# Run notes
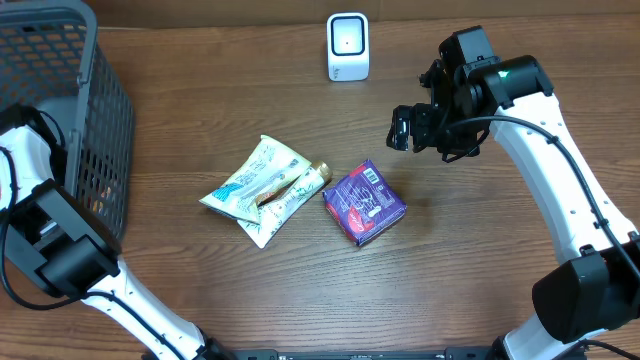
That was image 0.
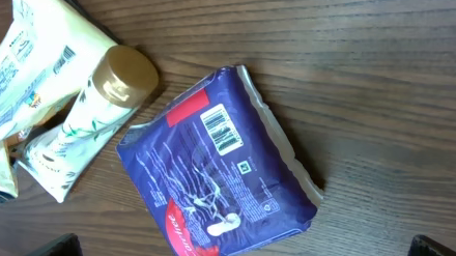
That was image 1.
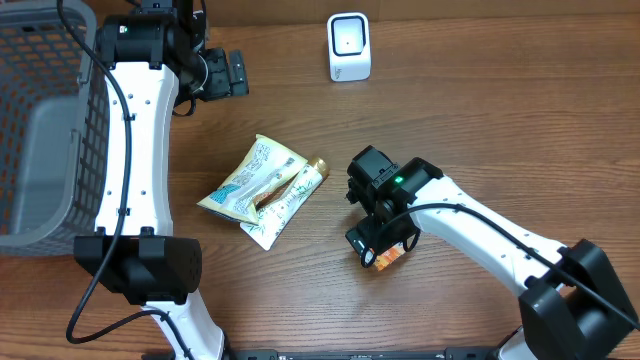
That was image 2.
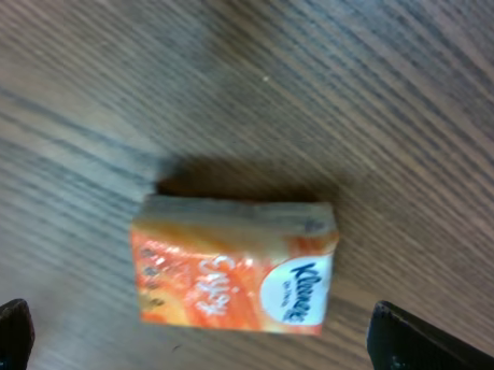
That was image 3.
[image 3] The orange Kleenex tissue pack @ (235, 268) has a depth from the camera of 4.7 inches.
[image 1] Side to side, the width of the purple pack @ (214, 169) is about 4.9 inches.
